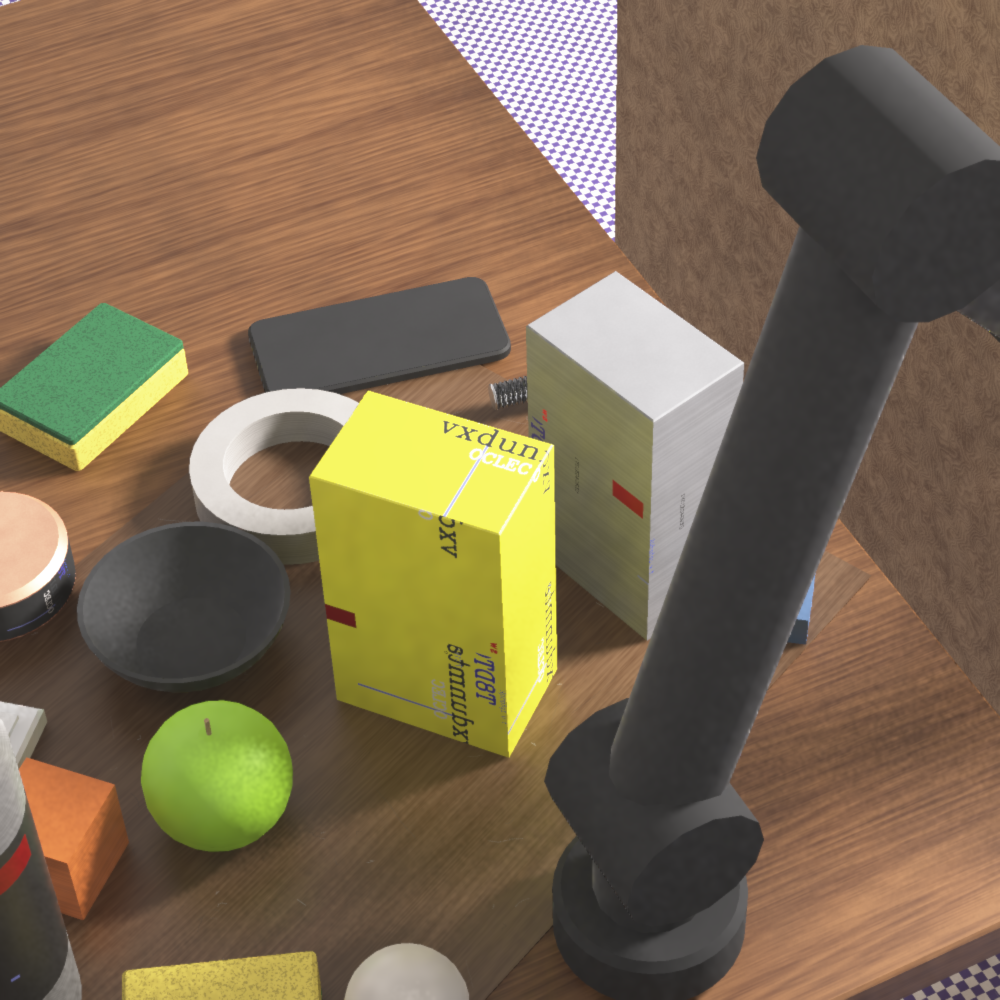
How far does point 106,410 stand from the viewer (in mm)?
1322

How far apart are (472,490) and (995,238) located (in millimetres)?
327

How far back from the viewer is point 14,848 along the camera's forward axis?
38.35 inches

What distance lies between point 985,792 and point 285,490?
1.378 feet

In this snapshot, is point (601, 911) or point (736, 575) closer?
point (736, 575)

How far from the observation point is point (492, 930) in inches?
43.69

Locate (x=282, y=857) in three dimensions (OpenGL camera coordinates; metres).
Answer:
(-0.106, -0.175, -1.142)

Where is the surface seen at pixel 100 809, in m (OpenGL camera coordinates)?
(-0.189, -0.147, -1.106)

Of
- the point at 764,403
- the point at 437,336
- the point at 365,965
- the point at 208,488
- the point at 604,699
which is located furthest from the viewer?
the point at 437,336

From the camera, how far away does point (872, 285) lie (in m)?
0.807

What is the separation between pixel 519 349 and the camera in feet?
4.550

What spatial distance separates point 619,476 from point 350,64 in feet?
1.751

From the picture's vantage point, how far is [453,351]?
1.373m

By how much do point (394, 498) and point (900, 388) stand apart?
2.316ft

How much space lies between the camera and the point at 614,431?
3.751ft

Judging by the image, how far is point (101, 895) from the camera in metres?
1.129

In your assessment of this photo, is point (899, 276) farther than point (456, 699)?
No
